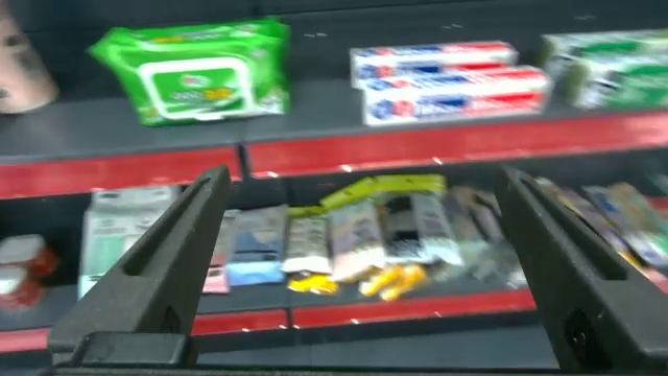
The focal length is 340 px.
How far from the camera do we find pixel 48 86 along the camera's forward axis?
496 mm

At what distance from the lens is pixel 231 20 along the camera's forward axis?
23.05 inches

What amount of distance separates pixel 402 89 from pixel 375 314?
1.557 ft

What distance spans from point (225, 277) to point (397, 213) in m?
0.379

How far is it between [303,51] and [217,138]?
266 mm

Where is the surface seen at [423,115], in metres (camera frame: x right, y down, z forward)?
(0.108, -0.088, 0.401)

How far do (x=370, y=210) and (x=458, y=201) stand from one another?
21.2 centimetres

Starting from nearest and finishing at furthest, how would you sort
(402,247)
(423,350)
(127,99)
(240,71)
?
(240,71) < (127,99) < (402,247) < (423,350)

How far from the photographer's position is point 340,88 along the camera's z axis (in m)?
0.487

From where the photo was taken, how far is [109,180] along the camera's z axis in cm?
42.1

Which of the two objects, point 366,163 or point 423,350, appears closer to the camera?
point 366,163

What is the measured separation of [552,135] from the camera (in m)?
0.405

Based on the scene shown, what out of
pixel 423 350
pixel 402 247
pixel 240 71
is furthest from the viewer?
pixel 423 350

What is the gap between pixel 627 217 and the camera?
78.2 centimetres

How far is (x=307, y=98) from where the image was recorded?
0.472 meters

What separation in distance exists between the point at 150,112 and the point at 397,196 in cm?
51.4

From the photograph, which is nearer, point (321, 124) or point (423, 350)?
point (321, 124)

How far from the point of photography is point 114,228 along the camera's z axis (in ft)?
2.374

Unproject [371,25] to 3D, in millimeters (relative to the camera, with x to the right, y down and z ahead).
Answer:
(70, -290, 598)

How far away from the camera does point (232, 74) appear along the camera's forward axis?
39.1cm

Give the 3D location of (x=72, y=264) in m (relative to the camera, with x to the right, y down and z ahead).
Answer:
(-0.591, 0.168, 0.787)

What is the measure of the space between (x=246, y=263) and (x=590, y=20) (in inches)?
31.08

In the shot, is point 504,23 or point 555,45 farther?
point 504,23
